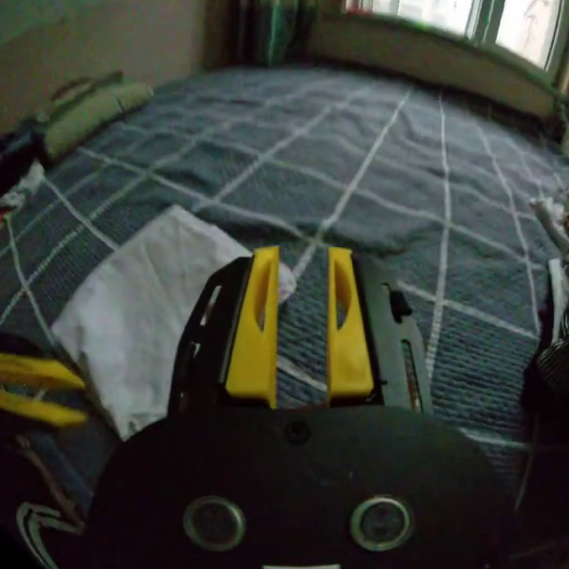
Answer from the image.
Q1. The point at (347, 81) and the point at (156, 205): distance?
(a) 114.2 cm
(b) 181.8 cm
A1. (a)

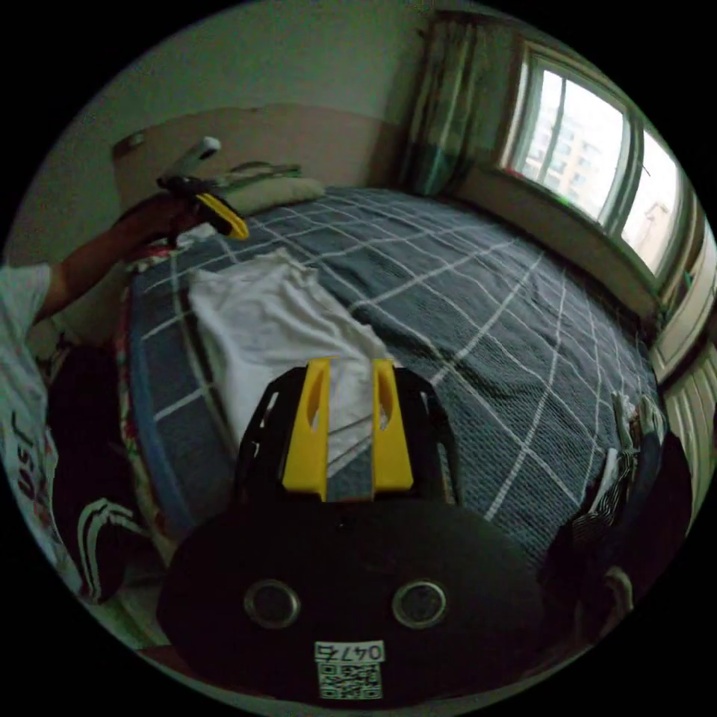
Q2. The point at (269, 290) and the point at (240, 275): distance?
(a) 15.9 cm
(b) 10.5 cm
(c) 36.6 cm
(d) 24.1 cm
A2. (b)

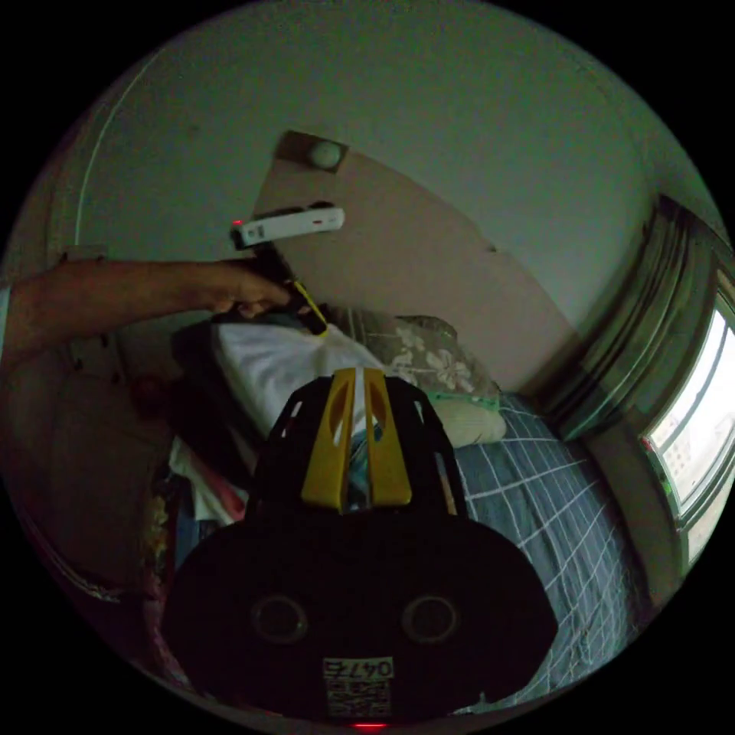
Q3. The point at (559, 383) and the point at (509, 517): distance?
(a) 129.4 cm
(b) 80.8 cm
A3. (a)

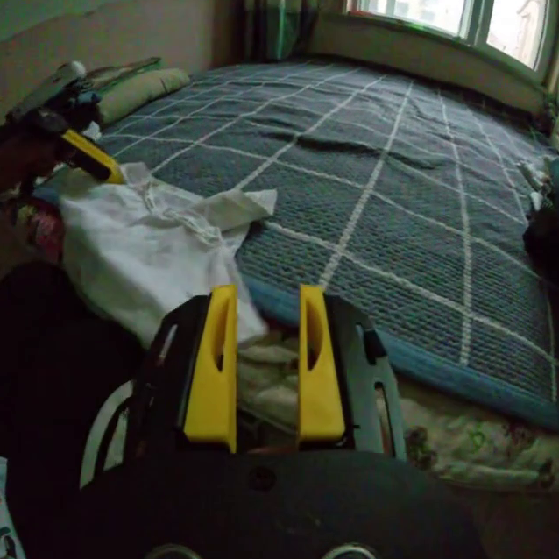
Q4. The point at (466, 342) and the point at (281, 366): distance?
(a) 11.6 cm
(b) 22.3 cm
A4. (b)

